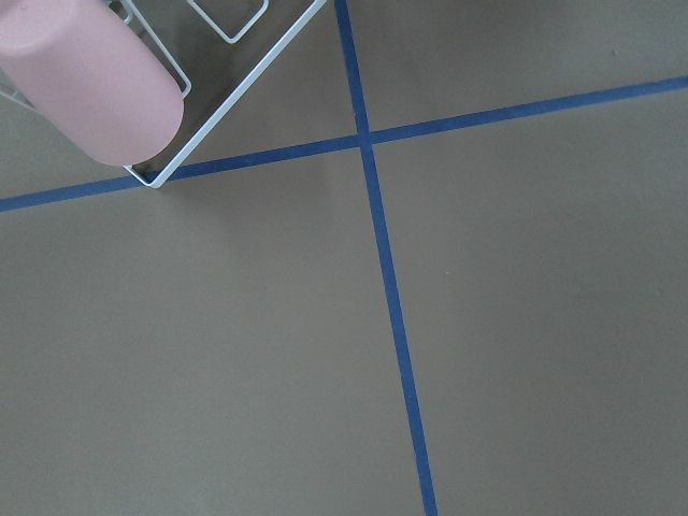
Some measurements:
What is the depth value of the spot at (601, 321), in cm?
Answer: Approximately 39.4 cm.
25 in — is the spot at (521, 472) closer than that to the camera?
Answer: Yep.
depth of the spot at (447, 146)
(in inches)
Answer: Approximately 15.6 in.
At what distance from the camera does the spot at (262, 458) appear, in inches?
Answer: Approximately 15.6 in.
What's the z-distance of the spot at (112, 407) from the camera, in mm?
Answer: Approximately 398 mm.
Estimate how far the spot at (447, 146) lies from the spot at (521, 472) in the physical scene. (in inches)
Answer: Approximately 10.4 in.
